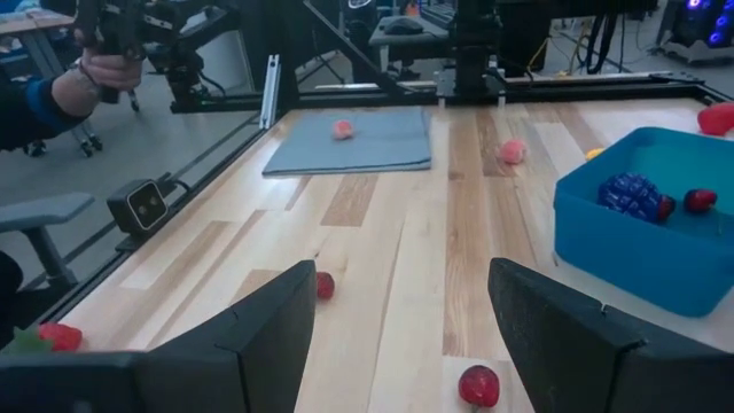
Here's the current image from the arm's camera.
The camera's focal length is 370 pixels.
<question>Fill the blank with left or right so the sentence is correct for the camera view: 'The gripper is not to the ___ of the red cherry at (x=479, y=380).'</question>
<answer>right</answer>
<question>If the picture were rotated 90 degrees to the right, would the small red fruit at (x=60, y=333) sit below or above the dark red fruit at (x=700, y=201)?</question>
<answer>above</answer>
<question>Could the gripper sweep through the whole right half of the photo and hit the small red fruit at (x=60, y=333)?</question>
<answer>no</answer>
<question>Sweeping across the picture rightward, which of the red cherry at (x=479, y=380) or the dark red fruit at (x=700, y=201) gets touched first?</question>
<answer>the red cherry</answer>
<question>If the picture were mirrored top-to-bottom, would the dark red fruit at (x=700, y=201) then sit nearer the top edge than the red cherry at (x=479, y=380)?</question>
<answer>no</answer>
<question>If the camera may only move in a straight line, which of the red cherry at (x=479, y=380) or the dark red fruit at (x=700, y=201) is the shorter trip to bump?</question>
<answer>the red cherry</answer>
